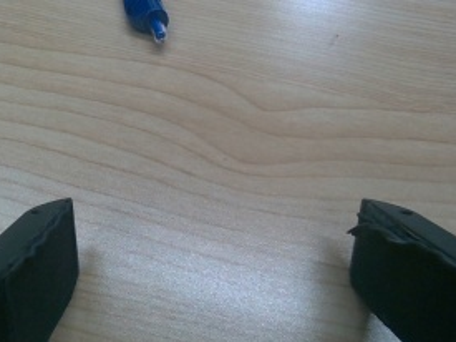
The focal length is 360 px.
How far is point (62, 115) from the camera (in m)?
0.133
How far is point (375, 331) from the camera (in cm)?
9.8
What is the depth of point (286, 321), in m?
0.099
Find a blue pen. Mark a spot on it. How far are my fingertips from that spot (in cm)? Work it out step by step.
Where the fingertips would meet: at (212, 219), depth ≈ 11.2 cm
Blue pen: at (148, 20), depth ≈ 14.8 cm
Forward = object depth − fingertip depth = 14.8 − 11.2 = 3.6 cm
Right of the fingertips ≈ -2.3 cm
Down from the fingertips ≈ -8.0 cm
Straight-line distance = √(forward² + right² + down²) = √(3.6² + (-2.3)² + (-8.0)²) = 9.1 cm
